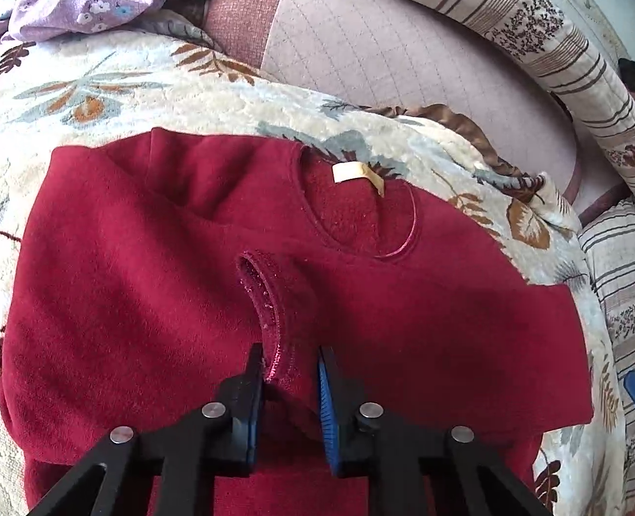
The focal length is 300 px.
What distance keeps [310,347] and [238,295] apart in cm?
4.6

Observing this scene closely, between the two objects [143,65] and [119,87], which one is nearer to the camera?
[119,87]

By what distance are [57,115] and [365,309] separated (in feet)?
0.978

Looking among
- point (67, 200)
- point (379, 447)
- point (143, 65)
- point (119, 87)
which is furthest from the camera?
point (143, 65)

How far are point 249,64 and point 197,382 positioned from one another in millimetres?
387

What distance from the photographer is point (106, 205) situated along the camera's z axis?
0.116 m

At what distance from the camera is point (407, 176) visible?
0.972ft

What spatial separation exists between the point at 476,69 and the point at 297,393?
490 mm

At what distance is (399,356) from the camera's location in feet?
0.483

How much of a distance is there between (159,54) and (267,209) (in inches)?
10.49

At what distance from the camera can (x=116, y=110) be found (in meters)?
0.202

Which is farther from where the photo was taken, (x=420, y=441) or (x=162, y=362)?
(x=162, y=362)

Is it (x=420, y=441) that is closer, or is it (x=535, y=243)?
(x=420, y=441)

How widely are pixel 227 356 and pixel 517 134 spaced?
21.36 inches

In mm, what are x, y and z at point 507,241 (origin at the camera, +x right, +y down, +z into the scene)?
(237, -25, 322)

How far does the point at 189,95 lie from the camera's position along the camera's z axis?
24.1cm

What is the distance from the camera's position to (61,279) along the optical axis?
3.84 inches

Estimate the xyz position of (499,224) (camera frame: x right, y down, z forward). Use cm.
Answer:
(23.4, -4.7, 33.6)

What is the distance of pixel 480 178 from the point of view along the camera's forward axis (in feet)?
1.283

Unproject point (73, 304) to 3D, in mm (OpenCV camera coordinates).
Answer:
(-103, 18, 96)

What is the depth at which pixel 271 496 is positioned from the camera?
3.78 inches

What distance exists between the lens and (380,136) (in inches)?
12.82

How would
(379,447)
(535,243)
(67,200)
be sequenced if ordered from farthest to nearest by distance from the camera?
(535,243) → (67,200) → (379,447)
